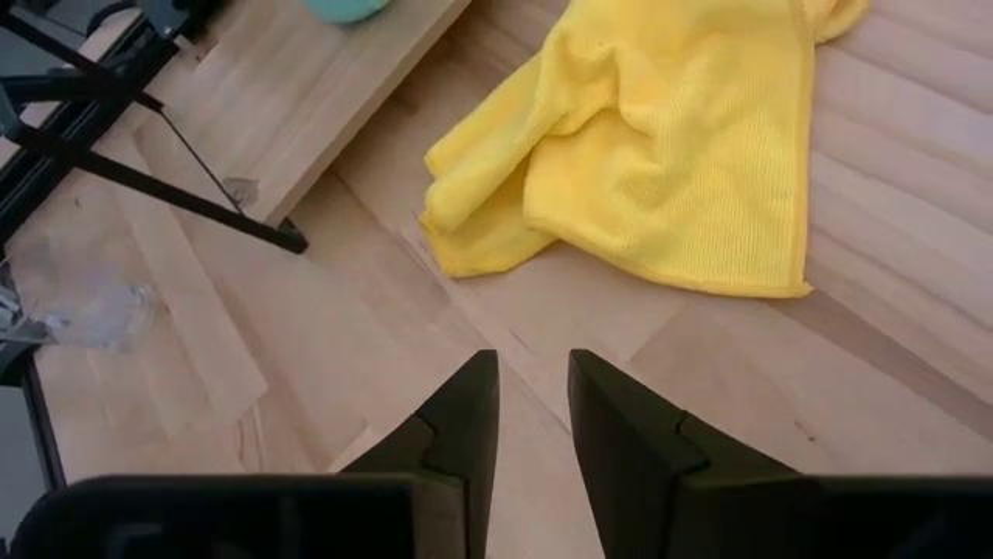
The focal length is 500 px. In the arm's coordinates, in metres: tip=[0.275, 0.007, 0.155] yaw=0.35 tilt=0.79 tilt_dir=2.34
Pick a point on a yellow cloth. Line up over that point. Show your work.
Yellow cloth: pixel (667, 140)
Where the gripper would land: (645, 423)
Gap right in the image ≈ 0.029 m
Gap up in the image ≈ 0.137 m
Image right, in the arm's axes = (cos(yaw), sin(yaw)) = (cos(0.35), sin(0.35)) = (0.939, 0.343)
Image up, in the arm's axes = (-sin(yaw), cos(yaw)) = (-0.343, 0.939)
Move = gap right * image right + gap up * image up = 0.029 * (0.939, 0.343) + 0.137 * (-0.343, 0.939) = (-0.020, 0.139) m
Target = tip + move = (0.275, 0.007) + (-0.020, 0.139) = (0.255, 0.146) m
Distance to move = sqrt((-0.020)^2 + 0.139^2) = 0.140 m
Lined up to begin with (within 0.02 m)? 0.140 >= 0.02, so no
